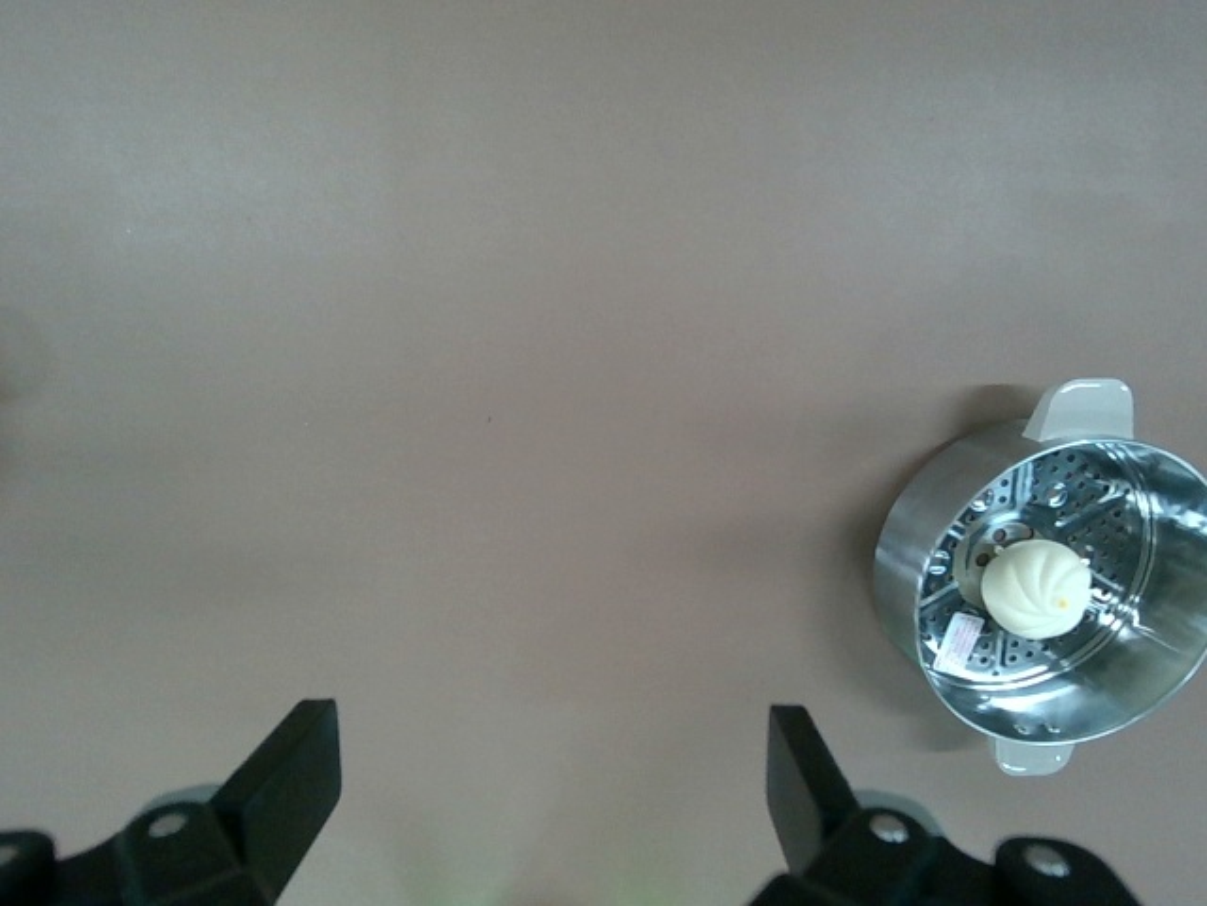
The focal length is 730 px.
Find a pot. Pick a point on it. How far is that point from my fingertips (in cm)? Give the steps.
Where the fingertips would meet: at (560, 721), depth ≈ 16.4 cm
Pot: at (1066, 480), depth ≈ 57.8 cm
Ahead = object depth - fingertip depth = 57.8 - 16.4 = 41.4 cm
Right of the fingertips ≈ 37.6 cm
Down from the fingertips ≈ -4.0 cm
Total distance = √(ahead² + right² + down²) = √(41.4² + 37.6² + (-4.0)²) = 56.1 cm
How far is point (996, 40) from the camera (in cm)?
49.9
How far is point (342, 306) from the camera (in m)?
0.52
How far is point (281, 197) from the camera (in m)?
0.50
